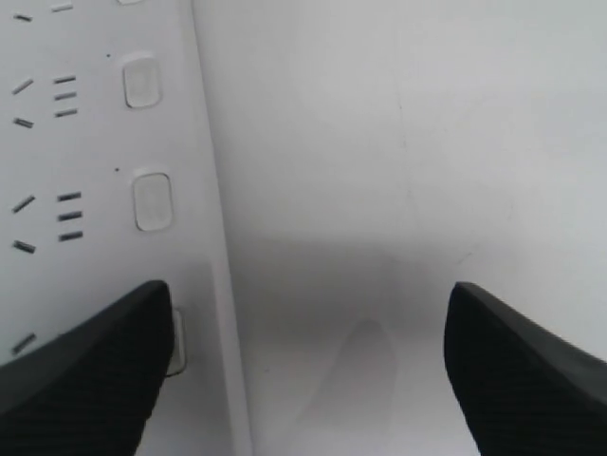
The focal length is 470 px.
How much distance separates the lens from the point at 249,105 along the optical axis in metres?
0.18

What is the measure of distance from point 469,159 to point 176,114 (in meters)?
0.10

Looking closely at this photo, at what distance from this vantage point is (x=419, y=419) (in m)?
0.15

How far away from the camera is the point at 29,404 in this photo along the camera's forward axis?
0.204ft

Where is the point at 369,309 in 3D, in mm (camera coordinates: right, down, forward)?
(23, 35, 159)

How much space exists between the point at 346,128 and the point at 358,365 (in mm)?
85

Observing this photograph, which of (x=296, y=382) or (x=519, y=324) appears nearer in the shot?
(x=519, y=324)

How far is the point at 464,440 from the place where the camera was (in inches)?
3.82

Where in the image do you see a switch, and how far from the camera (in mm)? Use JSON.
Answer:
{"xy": [176, 342], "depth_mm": 107}

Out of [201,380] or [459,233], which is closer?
[201,380]

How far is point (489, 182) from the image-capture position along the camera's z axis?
16.8cm

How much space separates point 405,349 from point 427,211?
0.05 meters

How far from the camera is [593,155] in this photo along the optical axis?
0.550 feet

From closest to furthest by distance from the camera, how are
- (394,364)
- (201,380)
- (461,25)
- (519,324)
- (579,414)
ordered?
(579,414)
(519,324)
(201,380)
(394,364)
(461,25)

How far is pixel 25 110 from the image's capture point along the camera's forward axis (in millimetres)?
153

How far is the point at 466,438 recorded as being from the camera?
0.314 ft

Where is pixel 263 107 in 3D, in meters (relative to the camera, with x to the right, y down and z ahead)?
(-0.015, -0.038, 0.181)
